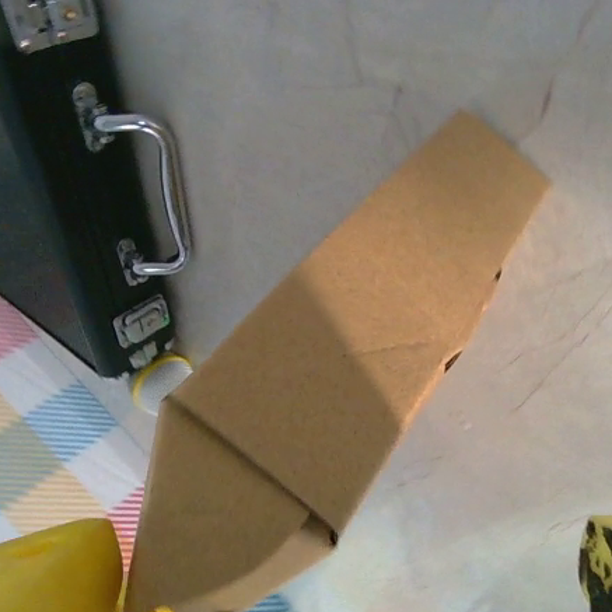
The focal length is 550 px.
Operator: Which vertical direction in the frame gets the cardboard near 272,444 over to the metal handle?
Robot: up
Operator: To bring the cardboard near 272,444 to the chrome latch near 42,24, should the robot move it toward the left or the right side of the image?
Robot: left
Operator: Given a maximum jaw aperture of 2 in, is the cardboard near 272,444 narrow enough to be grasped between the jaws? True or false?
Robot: true
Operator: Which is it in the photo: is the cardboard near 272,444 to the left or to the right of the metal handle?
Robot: right
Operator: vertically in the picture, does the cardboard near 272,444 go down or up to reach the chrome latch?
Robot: up
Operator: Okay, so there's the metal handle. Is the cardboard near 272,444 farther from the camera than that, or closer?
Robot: closer
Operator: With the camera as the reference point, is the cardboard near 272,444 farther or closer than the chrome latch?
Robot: closer
